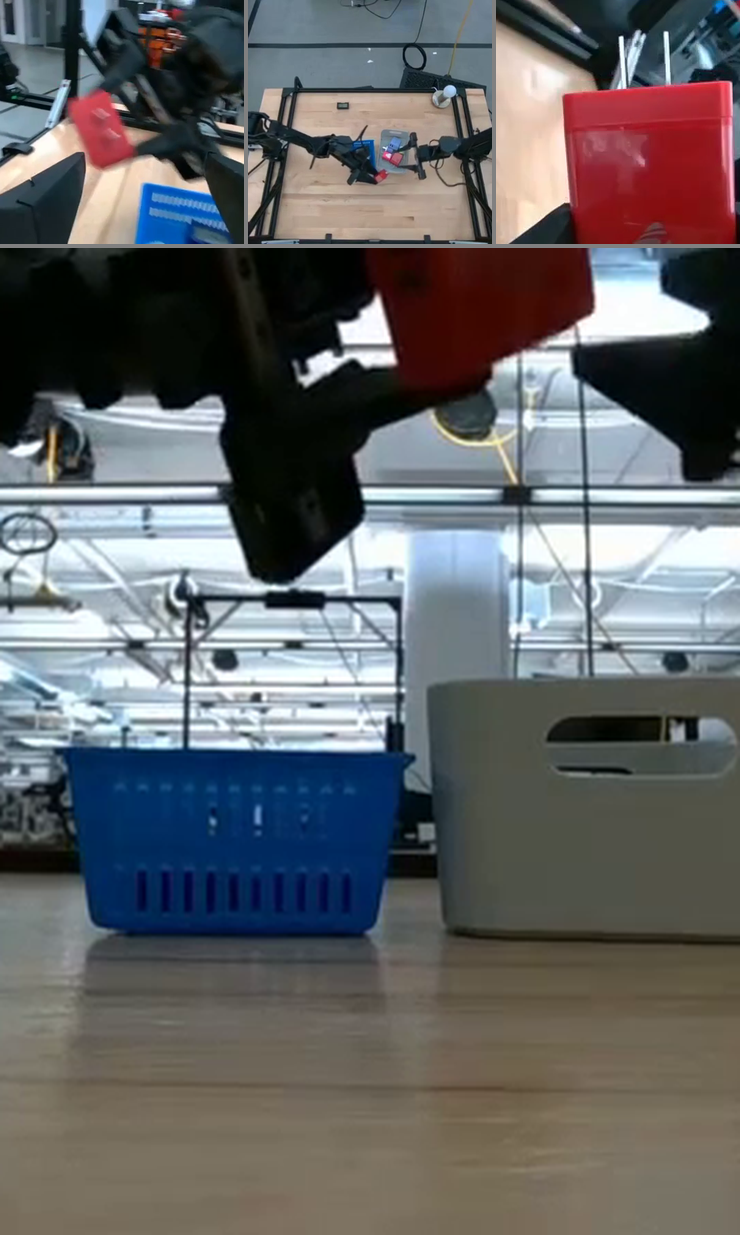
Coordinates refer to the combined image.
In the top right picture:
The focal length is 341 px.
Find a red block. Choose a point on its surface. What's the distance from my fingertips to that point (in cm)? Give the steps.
Where the fingertips would meet: pixel (649, 215), depth ≈ 11.0 cm
Red block: pixel (649, 182), depth ≈ 9.2 cm
Forward = object depth − fingertip depth = 9.2 − 11.0 = -1.8 cm
Right of the fingertips ≈ -0.2 cm
Down from the fingertips ≈ -1.2 cm
Distance = √(forward² + right² + down²) = √((-1.8)² + (-0.2)² + (-1.2)²) = 2.2 cm
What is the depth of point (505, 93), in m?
0.38
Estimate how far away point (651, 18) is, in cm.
51.5
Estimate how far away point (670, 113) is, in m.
0.09
